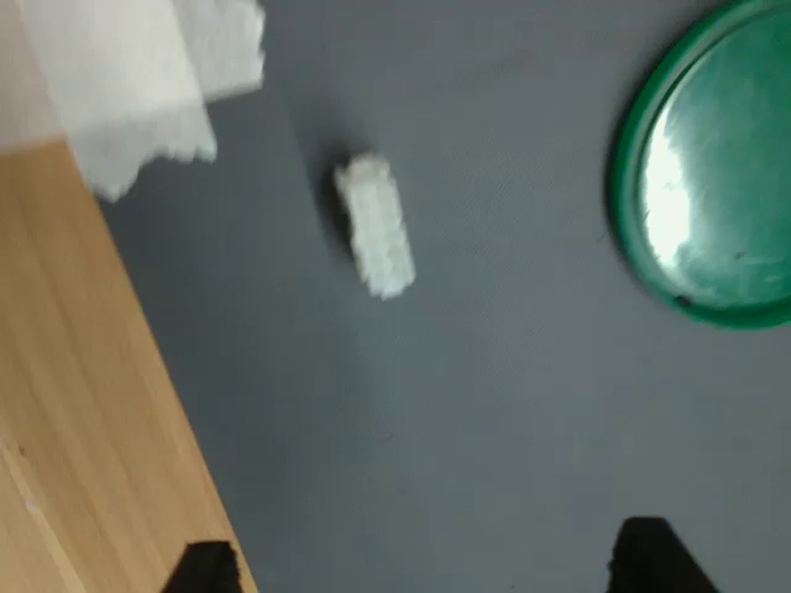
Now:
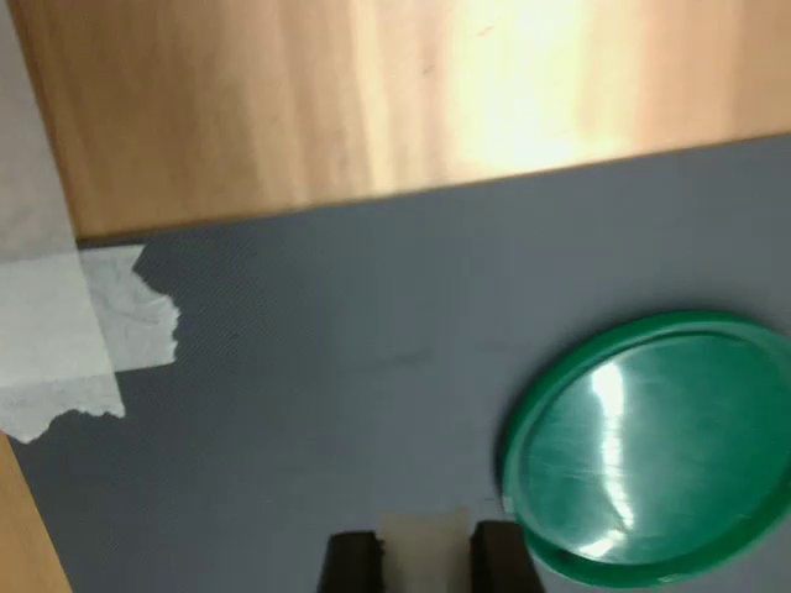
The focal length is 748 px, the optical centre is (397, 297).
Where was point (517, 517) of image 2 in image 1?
[635, 252]
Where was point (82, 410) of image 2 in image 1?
[170, 154]
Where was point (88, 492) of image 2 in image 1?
[184, 258]
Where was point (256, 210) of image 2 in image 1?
out of view
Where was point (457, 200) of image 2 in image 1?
out of view
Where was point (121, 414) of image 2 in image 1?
[212, 156]
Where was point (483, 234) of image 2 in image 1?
out of view
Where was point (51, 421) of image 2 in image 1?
[139, 171]
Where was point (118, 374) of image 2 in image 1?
[207, 107]
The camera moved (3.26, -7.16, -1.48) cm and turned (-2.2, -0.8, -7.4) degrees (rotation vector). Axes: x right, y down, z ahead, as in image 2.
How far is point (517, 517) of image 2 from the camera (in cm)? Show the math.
Same point in image 1: (635, 252)
Lens distortion: small
Without the rotation = (635, 252) rotated by (2.2, 0.8, 7.4) degrees = (653, 255)
Parallax in y = 255 - 517 = -262 px
Pixels from centre = 255 - 297 = -42 px
Depth = (focal length × move down - pixels from centre × move ahead) / parallax = (748 × (-7.16) - (-42) × (-1.48)) / (-262) = (-5355.68 - 62.16) / (-262) = -5417.84 / (-262) = 20.7 cm
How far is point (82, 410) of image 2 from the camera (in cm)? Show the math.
Same point in image 1: (170, 154)
Lens distortion: small
Without the rotation = (170, 154) rotated by (2.2, 0.8, 7.4) degrees = (202, 97)
Parallax in y = 97 - 410 = -313 px
Pixels from centre = 97 - 297 = -200 px
Depth = (focal length × move down - pixels from centre × move ahead) / parallax = (748 × (-7.16) - (-200) × (-1.48)) / (-313) = (-5355.68 - 296) / (-313) = -5651.68 / (-313) = 18.1 cm
